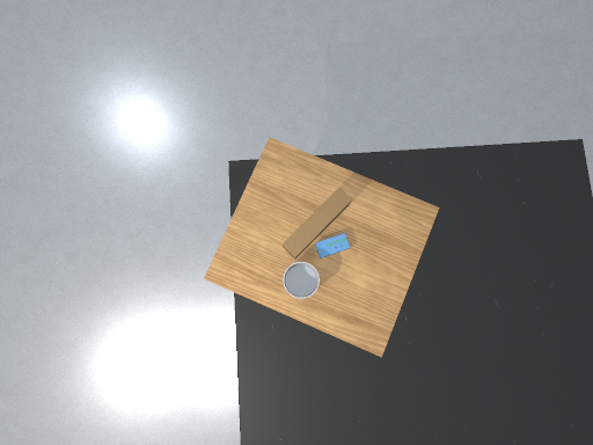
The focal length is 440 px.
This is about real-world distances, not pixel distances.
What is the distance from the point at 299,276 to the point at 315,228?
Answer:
12.4 centimetres
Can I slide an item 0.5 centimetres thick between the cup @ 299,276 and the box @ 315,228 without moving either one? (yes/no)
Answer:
yes
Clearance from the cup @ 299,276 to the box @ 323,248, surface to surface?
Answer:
3.0 centimetres
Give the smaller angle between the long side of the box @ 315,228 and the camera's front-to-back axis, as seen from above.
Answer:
42 deg
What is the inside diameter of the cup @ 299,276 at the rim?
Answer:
7.5 centimetres
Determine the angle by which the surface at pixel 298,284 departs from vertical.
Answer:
90 deg
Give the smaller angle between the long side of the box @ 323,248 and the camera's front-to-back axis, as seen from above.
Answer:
68 deg
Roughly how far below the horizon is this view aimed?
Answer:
81 deg
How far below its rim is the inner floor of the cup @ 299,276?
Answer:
6.4 centimetres
